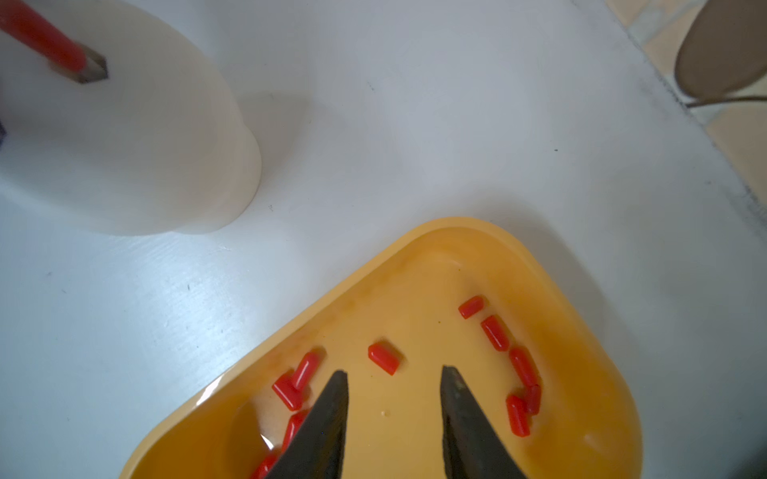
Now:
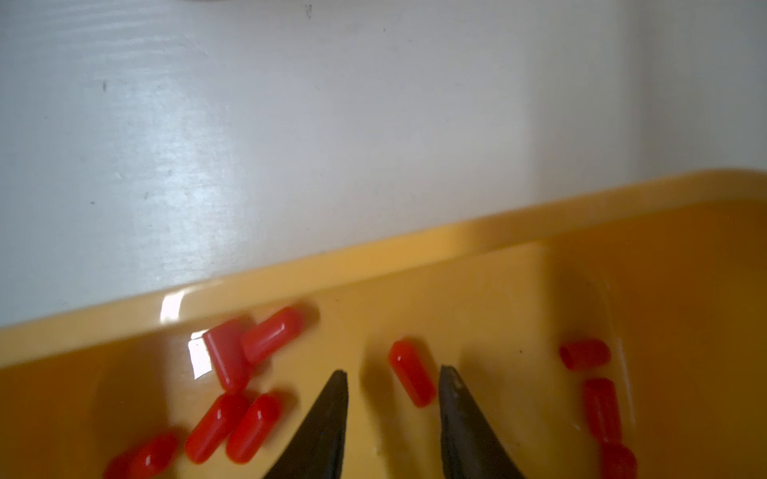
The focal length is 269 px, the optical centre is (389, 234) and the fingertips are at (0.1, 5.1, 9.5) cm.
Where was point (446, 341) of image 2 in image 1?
[397, 333]
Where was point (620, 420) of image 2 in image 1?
[512, 334]
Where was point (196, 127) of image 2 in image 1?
[236, 286]
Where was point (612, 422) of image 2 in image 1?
[505, 337]
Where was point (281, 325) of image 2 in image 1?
[306, 363]
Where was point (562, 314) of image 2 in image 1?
[451, 290]
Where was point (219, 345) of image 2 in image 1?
[281, 387]
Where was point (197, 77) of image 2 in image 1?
[229, 262]
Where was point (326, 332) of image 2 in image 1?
[332, 357]
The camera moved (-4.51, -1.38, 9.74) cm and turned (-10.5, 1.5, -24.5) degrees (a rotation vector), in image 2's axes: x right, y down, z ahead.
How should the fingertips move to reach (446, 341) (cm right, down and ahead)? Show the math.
Match in image 1: (397, 333)
Lens distortion: small
Without the rotation = (397, 333) rotated by (10.5, -1.5, 24.5) degrees = (360, 275)
Shift in x = 360 − 446 = -86 px
Pixels from centre = 360 − 389 = -29 px
Depth = (focal length × move right − pixels from centre × move ahead) / shift = (269 × (-4.51) − (-29) × 9.74) / (-86) = (-1213.19 − (-282.46)) / (-86) = -930.73 / (-86) = 10.8 cm
Right of the camera ≈ 2.3 cm
Down from the camera ≈ 4.0 cm
Offset = (right, down, depth) − fingertips = (2.3, 4.0, 10.8) − (0.1, 5.1, 9.5) = (2.2, -1.1, 1.3) cm
Between the fingers? no
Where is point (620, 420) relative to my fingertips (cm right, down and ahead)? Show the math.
Match in image 1: (512, 334)
Lens distortion: small
Without the rotation = (512, 334) rotated by (10.5, -1.5, 24.5) degrees = (458, 318)
Shift in x = 458 − 620 = -162 px
Pixels from centre = 458 − 389 = 69 px
Depth = (focal length × move right − pixels from centre × move ahead) / shift = (269 × (-4.51) − 69 × 9.74) / (-162) = (-1213.19 − 672.06) / (-162) = -1885.25 / (-162) = 11.6 cm
Right of the camera ≈ 10.0 cm
Down from the camera ≈ 7.5 cm
Offset = (right, down, depth) − fingertips = (10.0, 7.5, 11.6) − (0.1, 5.1, 9.5) = (9.9, 2.4, 2.1) cm
Between the fingers? no
